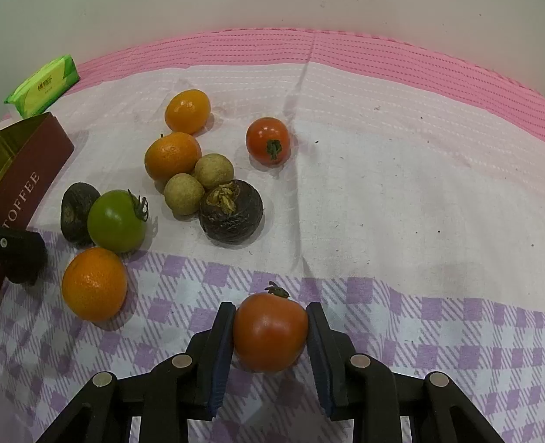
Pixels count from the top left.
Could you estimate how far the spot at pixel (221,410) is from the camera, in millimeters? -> 100 millimeters from the camera.
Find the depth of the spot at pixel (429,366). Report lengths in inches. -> 4.1 inches, roughly.
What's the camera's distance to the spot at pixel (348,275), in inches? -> I'd estimate 5.2 inches.
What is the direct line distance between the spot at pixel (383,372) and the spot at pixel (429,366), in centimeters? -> That's roughly 6.6 centimeters.
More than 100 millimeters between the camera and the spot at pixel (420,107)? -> yep
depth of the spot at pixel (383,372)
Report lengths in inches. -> Roughly 2.6 inches from the viewpoint.
